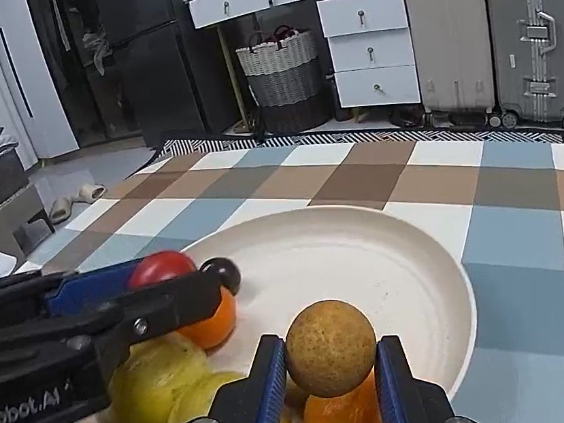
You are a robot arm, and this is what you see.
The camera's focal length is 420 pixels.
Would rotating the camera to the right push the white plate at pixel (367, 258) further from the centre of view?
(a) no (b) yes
a

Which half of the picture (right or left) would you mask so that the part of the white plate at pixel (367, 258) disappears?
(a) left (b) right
b

